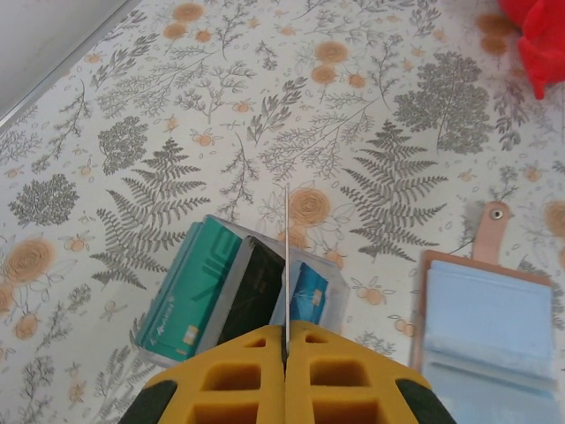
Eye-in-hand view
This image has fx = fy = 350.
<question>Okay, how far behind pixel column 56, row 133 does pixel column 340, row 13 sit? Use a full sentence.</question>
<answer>Depth-wise, pixel column 340, row 13 exceeds pixel column 56, row 133 by 0.092 m.</answer>
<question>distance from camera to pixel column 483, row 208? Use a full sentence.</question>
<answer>Pixel column 483, row 208 sits 0.324 m from the camera.</answer>
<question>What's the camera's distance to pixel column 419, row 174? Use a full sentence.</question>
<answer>The camera sees pixel column 419, row 174 at a depth of 0.341 m.</answer>
